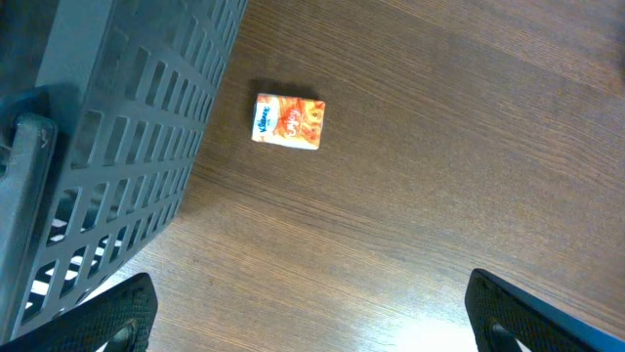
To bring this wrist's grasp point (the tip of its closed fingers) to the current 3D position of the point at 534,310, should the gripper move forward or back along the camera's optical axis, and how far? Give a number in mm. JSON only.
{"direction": "back", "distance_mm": 27}

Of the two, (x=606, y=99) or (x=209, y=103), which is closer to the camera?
(x=209, y=103)

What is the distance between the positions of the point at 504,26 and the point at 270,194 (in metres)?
0.338

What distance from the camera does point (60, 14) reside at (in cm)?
9.9

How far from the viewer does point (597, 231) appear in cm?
38.4

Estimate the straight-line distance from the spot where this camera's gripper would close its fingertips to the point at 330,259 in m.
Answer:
0.297

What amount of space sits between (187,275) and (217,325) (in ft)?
0.235

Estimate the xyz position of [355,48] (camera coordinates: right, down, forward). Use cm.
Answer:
(5.0, -14.9, 36.8)

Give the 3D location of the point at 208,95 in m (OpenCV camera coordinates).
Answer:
(-0.103, -0.080, 0.312)

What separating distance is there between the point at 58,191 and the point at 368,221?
12.54 inches

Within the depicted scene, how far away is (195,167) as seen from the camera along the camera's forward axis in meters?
0.375

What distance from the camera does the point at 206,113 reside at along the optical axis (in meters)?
0.332

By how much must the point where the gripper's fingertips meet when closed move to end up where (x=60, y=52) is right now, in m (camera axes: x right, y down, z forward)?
(-0.080, -0.073, 0.005)

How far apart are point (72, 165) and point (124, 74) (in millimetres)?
48

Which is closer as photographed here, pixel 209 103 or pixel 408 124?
pixel 209 103

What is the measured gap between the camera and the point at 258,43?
1.203 feet

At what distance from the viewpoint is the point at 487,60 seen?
370mm

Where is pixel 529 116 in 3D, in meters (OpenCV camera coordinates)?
(0.258, -0.071, 0.375)

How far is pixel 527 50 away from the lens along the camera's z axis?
370 millimetres

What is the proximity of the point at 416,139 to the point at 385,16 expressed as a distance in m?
0.148

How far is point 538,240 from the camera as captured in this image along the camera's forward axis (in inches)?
15.11

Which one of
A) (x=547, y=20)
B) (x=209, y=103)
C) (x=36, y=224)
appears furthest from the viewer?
(x=547, y=20)

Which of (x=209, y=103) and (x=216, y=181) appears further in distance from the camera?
(x=216, y=181)

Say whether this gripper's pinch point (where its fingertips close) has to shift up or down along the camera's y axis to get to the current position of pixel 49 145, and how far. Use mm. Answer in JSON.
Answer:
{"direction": "up", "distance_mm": 43}

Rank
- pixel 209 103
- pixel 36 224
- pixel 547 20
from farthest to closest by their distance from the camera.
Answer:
pixel 547 20 → pixel 209 103 → pixel 36 224

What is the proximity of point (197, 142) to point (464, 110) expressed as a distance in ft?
1.004

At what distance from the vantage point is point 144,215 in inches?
9.42
